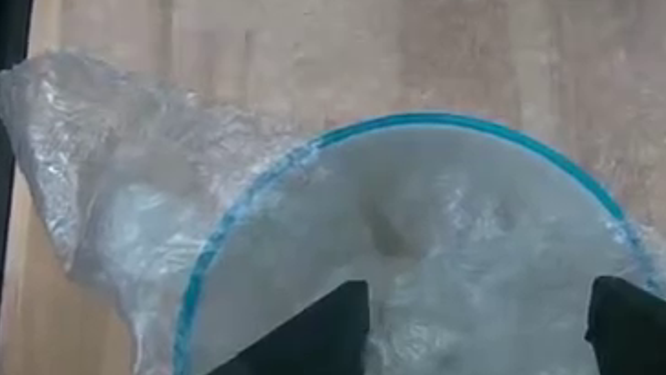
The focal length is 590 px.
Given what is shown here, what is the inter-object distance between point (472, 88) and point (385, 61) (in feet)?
0.119

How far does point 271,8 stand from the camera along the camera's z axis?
0.804 ft

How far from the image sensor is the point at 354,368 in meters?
0.090

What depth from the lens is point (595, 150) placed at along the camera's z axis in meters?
0.216

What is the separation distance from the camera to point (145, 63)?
242 millimetres

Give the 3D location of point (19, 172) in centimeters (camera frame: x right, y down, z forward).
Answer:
(-11.2, -0.5, 23.3)

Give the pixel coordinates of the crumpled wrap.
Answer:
(421,269)

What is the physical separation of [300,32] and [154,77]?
0.192 feet

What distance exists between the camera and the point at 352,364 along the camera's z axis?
8.9 centimetres

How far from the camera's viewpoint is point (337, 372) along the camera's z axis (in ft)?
0.266

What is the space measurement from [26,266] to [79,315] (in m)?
0.027

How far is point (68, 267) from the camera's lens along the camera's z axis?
8.54 inches

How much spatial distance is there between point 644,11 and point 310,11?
0.453ft

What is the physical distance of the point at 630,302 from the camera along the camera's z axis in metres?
0.086

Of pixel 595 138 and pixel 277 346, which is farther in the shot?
pixel 595 138

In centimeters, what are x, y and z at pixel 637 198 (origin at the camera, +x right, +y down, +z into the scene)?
(11.5, 0.4, 20.9)

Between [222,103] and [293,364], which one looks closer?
[293,364]
